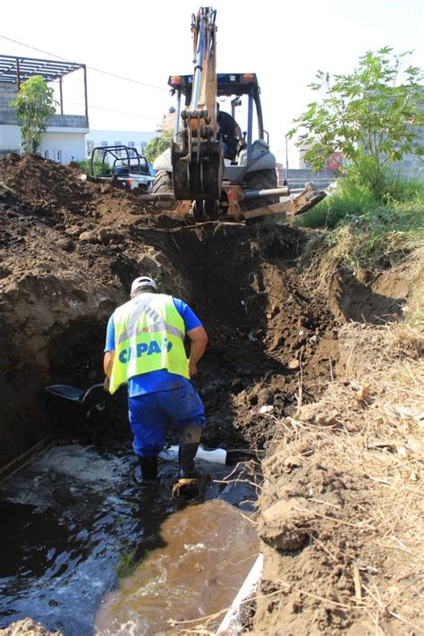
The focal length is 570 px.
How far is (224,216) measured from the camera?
25.8 ft

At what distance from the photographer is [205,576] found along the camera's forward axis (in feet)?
11.3

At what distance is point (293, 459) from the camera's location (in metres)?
3.40

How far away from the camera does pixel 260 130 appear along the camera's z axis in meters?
9.51

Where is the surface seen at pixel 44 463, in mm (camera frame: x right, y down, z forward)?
(-1440, 1252, 4875)

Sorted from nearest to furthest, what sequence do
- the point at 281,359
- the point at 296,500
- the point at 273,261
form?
1. the point at 296,500
2. the point at 281,359
3. the point at 273,261

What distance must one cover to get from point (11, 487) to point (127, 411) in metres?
1.33

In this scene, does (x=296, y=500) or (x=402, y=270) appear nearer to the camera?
(x=296, y=500)

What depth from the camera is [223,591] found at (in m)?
3.28

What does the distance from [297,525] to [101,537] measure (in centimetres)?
172

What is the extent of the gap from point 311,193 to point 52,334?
3.80 metres

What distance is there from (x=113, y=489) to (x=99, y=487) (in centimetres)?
11

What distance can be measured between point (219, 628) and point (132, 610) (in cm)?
71

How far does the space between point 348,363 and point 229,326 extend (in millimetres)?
2042

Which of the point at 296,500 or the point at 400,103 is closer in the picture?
the point at 296,500

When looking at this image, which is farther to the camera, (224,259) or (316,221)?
(316,221)

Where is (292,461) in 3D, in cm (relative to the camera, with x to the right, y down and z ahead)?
(48, 85, 338)

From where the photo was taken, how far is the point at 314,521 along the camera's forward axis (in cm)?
274

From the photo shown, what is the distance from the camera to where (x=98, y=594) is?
3322 mm

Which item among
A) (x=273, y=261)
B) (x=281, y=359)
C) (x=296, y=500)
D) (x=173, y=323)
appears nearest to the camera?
(x=296, y=500)

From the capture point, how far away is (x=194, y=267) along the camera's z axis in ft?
25.5

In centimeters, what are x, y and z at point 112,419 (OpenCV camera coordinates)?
(-95, 97, 542)

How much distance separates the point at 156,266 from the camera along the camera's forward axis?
6.75 m
